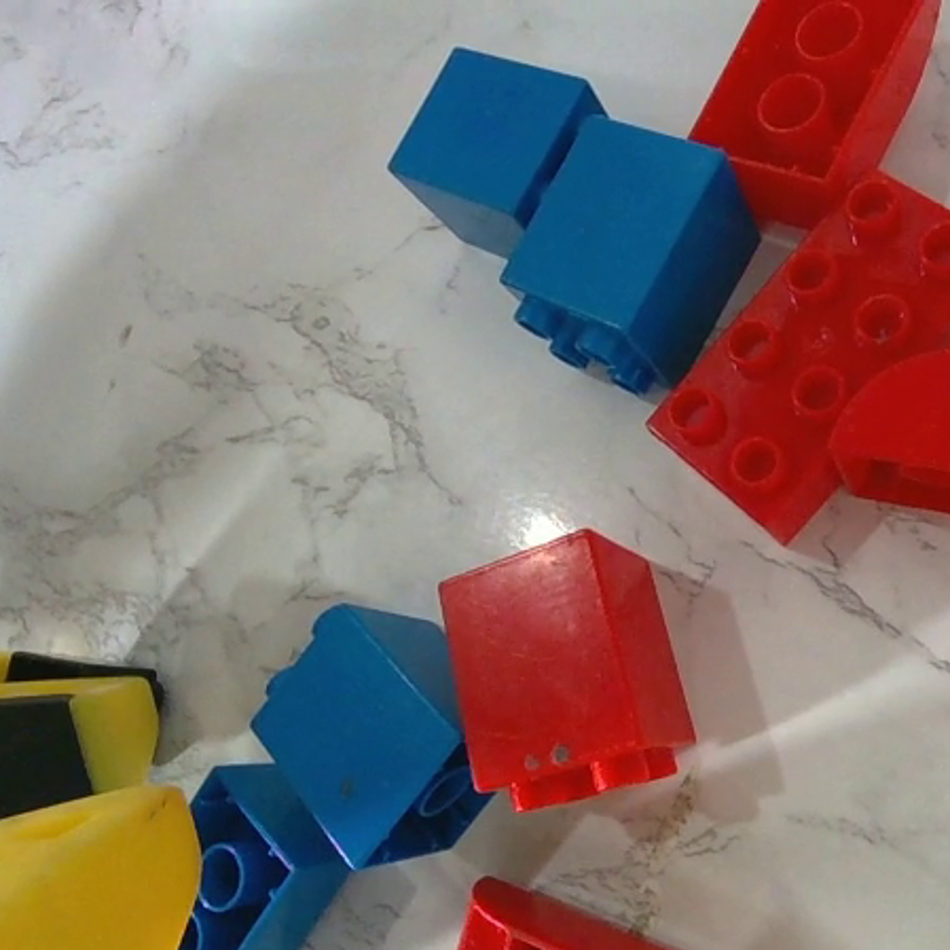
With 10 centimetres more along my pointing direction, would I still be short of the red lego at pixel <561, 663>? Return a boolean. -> False
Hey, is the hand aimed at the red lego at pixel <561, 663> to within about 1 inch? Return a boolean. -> True
